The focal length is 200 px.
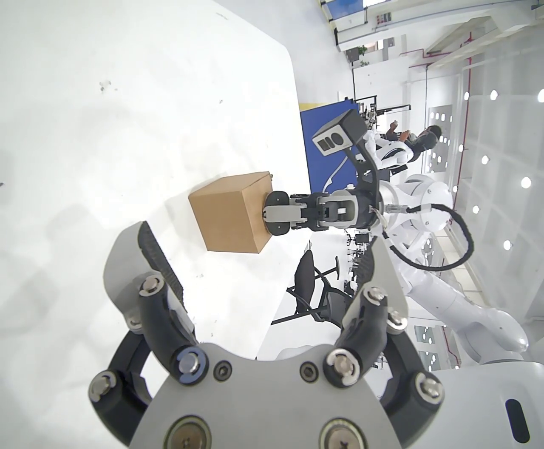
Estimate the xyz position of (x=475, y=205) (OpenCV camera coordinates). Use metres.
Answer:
(5.845, -0.672, 5.265)

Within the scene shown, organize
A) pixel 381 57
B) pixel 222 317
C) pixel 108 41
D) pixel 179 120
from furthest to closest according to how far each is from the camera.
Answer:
pixel 381 57, pixel 222 317, pixel 179 120, pixel 108 41

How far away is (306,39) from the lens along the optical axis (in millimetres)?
3219

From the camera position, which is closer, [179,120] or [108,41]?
[108,41]

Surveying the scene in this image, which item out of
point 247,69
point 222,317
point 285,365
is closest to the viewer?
point 285,365

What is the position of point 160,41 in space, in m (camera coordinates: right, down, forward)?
(-0.116, -0.209, 0.211)

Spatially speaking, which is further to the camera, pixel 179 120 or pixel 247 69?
pixel 247 69

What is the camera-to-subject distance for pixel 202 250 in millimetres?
276

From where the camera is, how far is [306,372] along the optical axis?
60 mm

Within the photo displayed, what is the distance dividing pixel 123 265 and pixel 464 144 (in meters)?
7.985

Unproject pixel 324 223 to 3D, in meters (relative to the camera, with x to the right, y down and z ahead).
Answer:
(0.075, -0.008, 0.255)

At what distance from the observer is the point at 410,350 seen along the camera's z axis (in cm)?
7.1

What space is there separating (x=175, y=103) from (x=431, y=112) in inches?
299.69

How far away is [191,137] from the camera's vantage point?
25.7cm

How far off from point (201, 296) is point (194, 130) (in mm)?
219

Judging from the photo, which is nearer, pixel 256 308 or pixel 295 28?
pixel 256 308

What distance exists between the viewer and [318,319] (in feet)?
5.111

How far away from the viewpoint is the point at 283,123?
1.752 feet

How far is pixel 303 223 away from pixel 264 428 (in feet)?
0.726

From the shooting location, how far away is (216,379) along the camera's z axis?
56 millimetres

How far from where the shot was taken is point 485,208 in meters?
4.907

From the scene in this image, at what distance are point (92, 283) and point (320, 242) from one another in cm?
367.2

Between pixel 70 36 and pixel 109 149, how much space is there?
0.090 m
